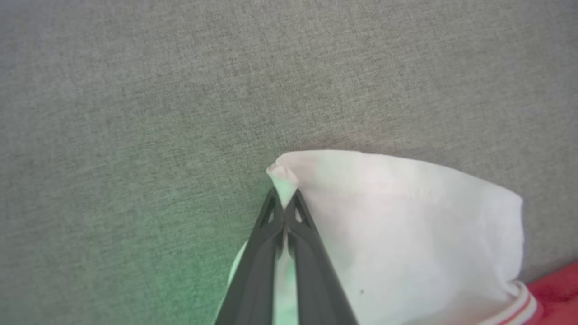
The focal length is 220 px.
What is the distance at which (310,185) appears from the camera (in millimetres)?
103

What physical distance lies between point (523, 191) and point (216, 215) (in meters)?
0.16

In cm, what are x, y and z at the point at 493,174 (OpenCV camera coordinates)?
(10.9, 1.0, 11.4)

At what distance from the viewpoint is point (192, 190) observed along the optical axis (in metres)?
0.10

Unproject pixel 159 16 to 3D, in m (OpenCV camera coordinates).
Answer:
(-0.061, -0.066, 0.103)

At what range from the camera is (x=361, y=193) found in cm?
10.5

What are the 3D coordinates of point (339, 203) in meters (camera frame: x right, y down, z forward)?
(0.024, 0.022, 0.105)

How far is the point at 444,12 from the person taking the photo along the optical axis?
0.12 m

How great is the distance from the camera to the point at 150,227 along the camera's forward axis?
0.10 meters

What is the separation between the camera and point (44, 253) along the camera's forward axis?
9.7cm

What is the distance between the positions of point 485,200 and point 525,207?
0.101 ft

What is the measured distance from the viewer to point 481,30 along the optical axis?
11.7 centimetres

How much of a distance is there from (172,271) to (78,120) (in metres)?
0.08

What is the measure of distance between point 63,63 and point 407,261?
187mm

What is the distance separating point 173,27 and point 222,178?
2.94 inches

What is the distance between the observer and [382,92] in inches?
4.30

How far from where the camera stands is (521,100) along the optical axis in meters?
0.12

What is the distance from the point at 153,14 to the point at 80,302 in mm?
141
